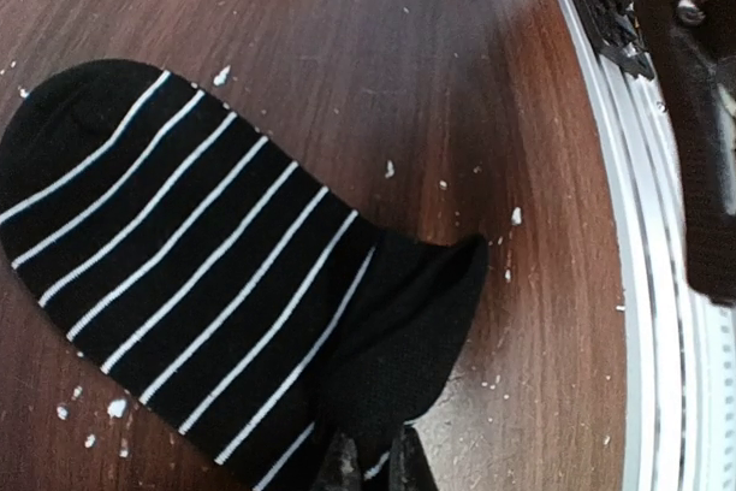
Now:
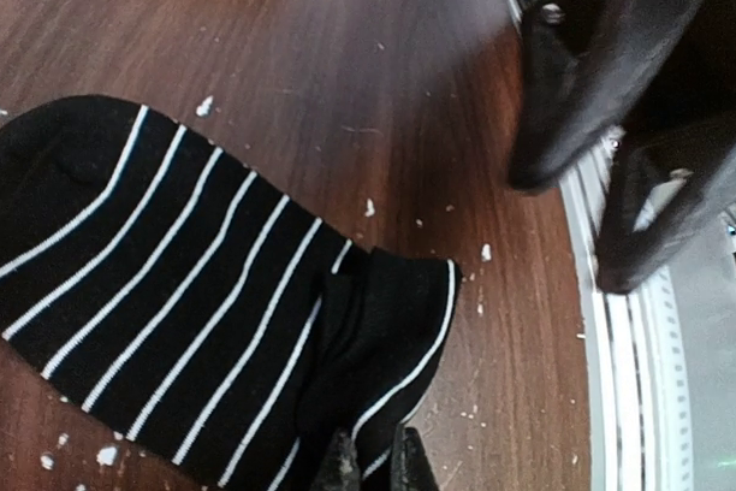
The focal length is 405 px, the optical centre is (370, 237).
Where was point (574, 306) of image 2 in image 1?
[613, 276]
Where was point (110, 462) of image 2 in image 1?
[119, 414]
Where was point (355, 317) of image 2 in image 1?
moved
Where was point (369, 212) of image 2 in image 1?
[389, 173]
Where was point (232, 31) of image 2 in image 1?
[251, 3]
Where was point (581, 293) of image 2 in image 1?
[622, 262]
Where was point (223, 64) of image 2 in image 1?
[240, 35]
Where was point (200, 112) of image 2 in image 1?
[217, 82]
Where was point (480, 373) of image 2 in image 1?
[505, 342]
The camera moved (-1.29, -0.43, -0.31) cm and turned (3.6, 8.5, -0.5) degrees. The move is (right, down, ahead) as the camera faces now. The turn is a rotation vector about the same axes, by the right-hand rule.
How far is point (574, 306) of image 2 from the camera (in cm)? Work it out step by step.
Same point in image 1: (613, 276)
Lens distortion: too large to triangulate
Estimated depth ≈ 17.5 cm
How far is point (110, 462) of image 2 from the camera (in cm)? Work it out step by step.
Same point in image 1: (119, 414)
Lens distortion: too large to triangulate
Estimated depth ≈ 7.0 cm
